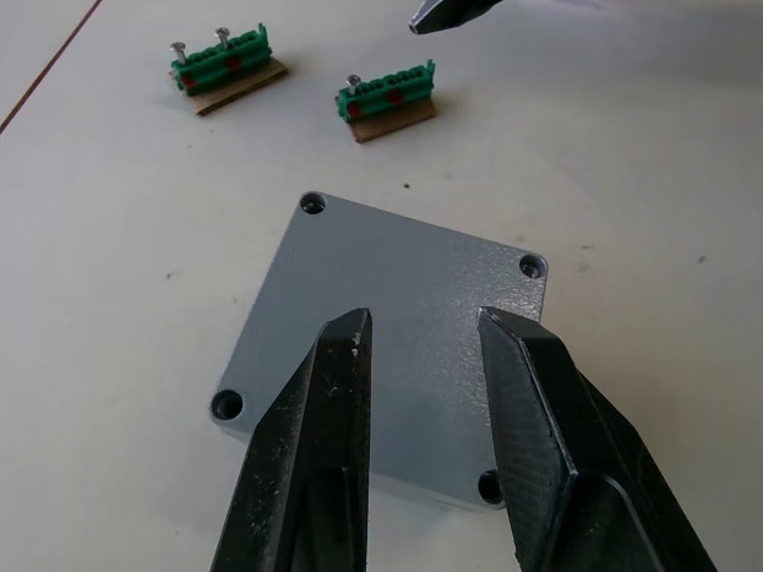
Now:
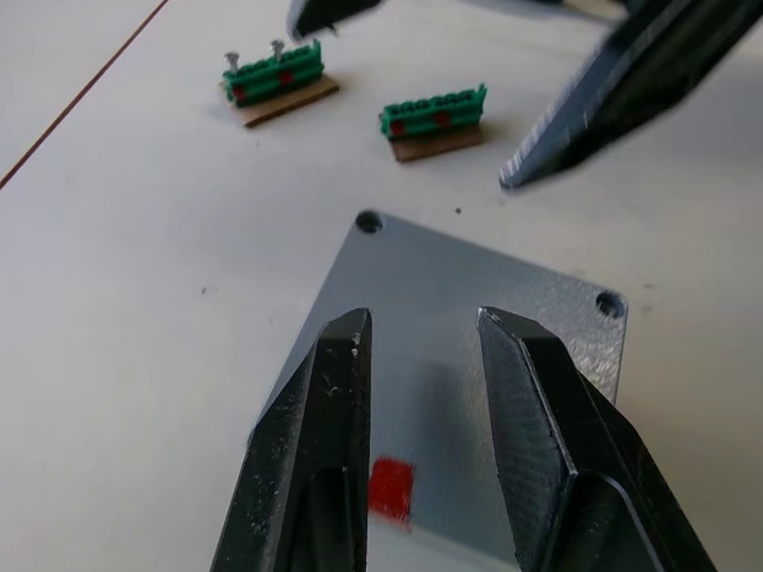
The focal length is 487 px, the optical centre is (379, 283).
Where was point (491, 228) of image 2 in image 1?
[440, 201]
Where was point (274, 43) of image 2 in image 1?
[220, 31]
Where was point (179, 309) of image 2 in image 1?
[145, 297]
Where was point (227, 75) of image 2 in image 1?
[175, 64]
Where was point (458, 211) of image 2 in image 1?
[407, 186]
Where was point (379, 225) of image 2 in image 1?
[322, 207]
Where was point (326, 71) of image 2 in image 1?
[273, 55]
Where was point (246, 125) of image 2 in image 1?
[198, 114]
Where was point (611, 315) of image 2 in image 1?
[534, 276]
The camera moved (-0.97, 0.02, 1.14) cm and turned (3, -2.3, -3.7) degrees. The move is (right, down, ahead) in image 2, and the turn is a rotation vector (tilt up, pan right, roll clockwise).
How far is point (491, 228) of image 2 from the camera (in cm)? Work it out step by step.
Match in image 1: (440, 201)
Lens distortion: small
With the camera's turn undone = (440, 201) rotated by (-3, 2.3, 3.7) degrees = (464, 231)
Shift in x = 464 - 491 = -27 px
Pixels from centre = 464 - 379 = 85 px
Depth = (focal length · move right - pixels from centre · move ahead) / shift = (487 · (-0.97) - 85 · 1.14) / (-27) = (-472.39 - 96.9) / (-27) = -569.29 / (-27) = 21.1 cm
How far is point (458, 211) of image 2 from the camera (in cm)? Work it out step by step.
Match in image 1: (407, 186)
Lens distortion: small
With the camera's turn undone = (407, 186) rotated by (-3, 2.3, 3.7) degrees = (432, 215)
Shift in x = 432 - 458 = -26 px
Pixels from centre = 432 - 379 = 53 px
Depth = (focal length · move right - pixels from centre · move ahead) / shift = (487 · (-0.97) - 53 · 1.14) / (-26) = (-472.39 - 60.42) / (-26) = -532.81 / (-26) = 20.5 cm
